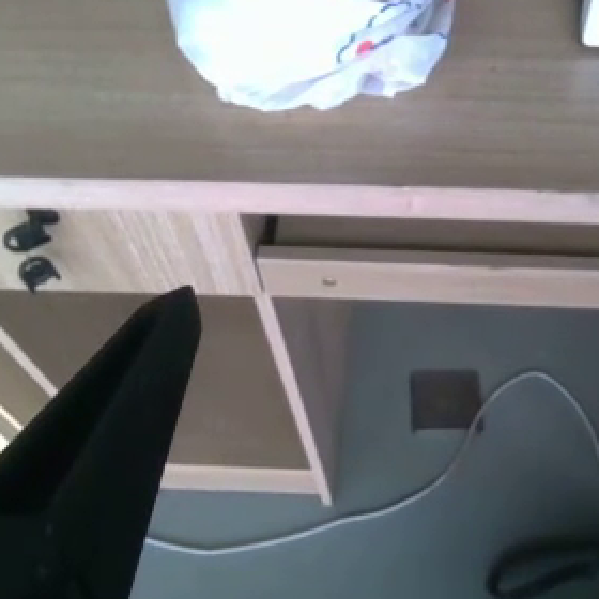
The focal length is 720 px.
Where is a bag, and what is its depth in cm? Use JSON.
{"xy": [294, 43], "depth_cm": 46.6}
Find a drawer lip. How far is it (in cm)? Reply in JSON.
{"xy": [311, 272], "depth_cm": 57.8}
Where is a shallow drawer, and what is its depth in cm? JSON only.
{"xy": [140, 251], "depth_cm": 56.2}
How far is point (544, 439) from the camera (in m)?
1.152
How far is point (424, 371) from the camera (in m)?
1.218
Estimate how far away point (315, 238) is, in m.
0.574
